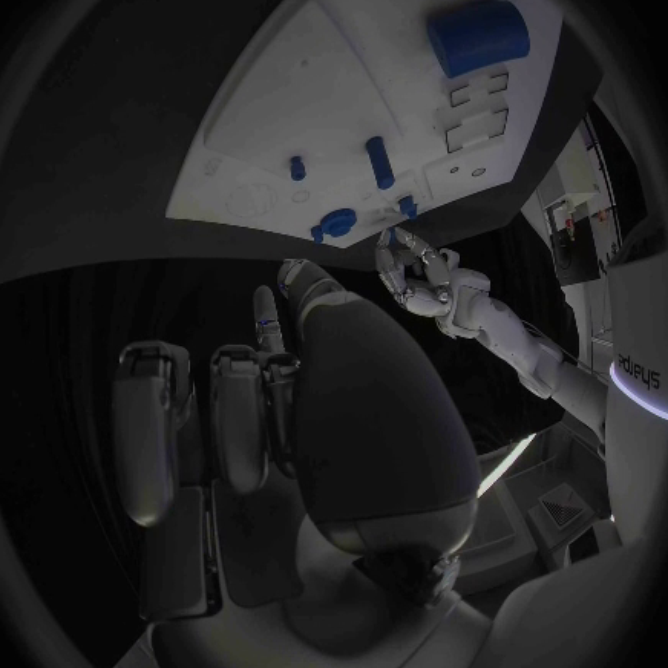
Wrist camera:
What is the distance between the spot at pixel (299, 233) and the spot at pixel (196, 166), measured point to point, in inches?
Straight line: 8.6 in.
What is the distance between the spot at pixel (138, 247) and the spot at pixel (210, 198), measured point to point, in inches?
Straight line: 5.1 in.
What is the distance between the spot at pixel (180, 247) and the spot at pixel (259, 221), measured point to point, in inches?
Straight line: 4.9 in.
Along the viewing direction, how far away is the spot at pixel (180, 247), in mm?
Roughly 237 mm from the viewpoint.
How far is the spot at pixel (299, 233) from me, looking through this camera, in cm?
Approximately 33.8 cm.
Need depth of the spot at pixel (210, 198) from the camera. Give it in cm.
17.6 cm or so.
